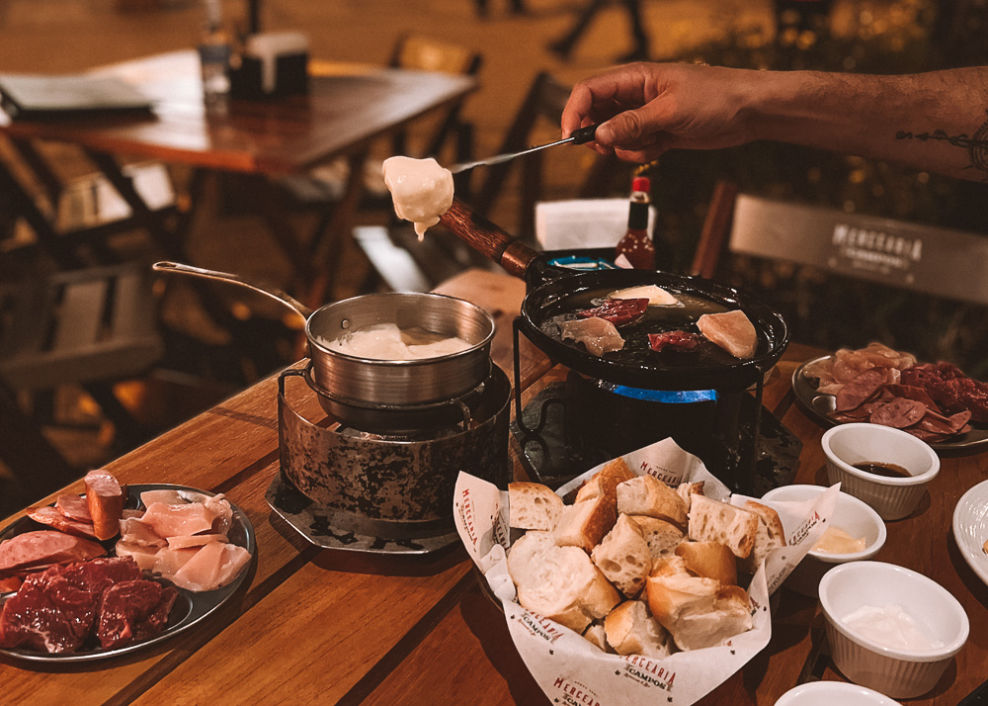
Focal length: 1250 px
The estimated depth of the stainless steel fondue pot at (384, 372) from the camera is 85.0 cm.
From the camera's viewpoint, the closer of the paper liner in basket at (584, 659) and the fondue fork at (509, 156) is the paper liner in basket.
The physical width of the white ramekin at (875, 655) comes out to 9.6 cm.
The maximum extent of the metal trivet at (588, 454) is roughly 22.6 cm.
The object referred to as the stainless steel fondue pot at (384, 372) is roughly 24.7 cm long.
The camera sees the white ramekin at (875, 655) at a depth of 77.8 cm.
